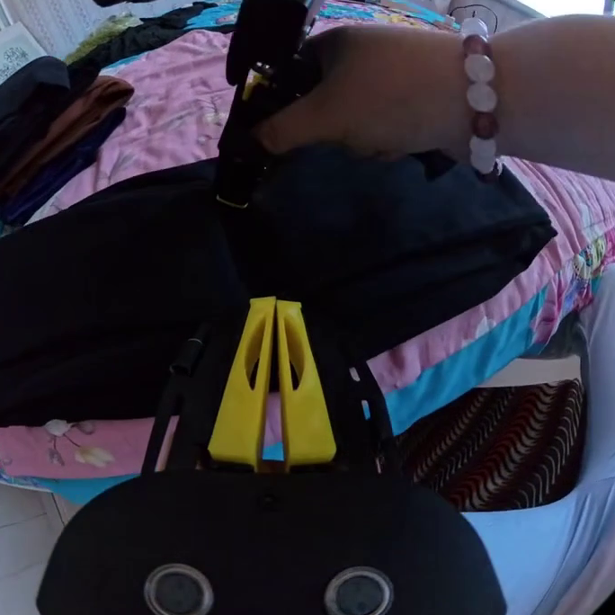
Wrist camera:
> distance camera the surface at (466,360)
21.7 cm.
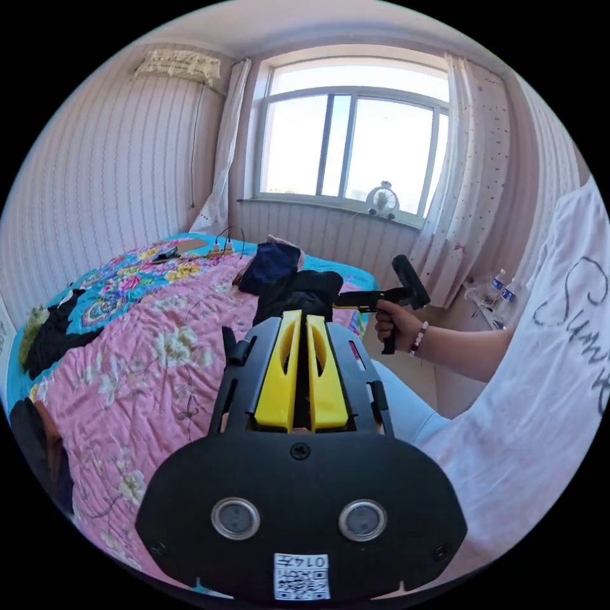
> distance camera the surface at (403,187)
119.9 cm.
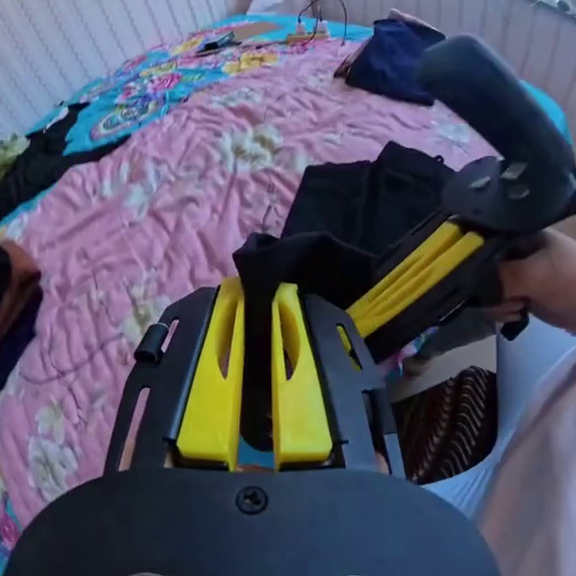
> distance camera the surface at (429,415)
41.1 cm.
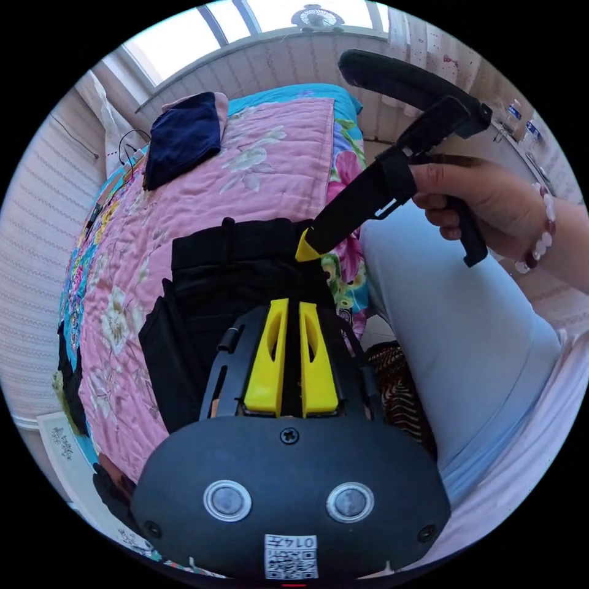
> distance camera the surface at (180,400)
18.0 cm.
